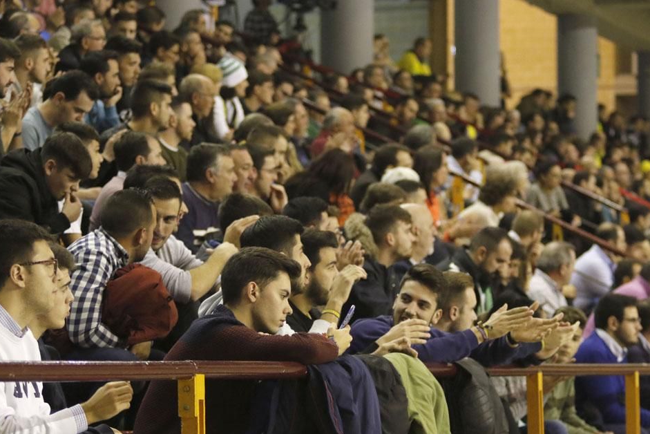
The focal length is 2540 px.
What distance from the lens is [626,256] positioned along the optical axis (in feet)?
65.2

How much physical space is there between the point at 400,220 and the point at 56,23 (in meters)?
7.46

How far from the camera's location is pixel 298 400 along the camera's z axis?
25.4 feet

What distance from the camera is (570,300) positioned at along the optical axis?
17141 mm

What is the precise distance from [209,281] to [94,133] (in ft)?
4.89

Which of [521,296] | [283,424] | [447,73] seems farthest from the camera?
[447,73]

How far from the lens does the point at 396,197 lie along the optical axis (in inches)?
523

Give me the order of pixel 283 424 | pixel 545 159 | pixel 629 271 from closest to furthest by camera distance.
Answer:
pixel 283 424 → pixel 629 271 → pixel 545 159

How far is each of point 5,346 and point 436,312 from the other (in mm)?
3710

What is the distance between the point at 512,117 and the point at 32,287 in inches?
906

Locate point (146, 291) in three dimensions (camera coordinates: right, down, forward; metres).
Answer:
(-0.64, 0.27, 9.08)

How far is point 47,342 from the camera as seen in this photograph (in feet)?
29.4

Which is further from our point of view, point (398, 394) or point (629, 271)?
point (629, 271)

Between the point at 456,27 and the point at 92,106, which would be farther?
the point at 456,27

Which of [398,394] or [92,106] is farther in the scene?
[92,106]

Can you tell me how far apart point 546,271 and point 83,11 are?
4225 millimetres

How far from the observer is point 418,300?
959cm

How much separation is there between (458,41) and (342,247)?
2115 centimetres

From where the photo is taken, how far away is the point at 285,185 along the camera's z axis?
45.6 feet

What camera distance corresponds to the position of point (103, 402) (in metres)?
6.55

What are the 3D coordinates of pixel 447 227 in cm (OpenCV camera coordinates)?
(79, 7, 1637)

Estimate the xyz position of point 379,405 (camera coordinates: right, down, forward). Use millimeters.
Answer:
(176, 607, 8177)

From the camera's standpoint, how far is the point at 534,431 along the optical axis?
10.6m
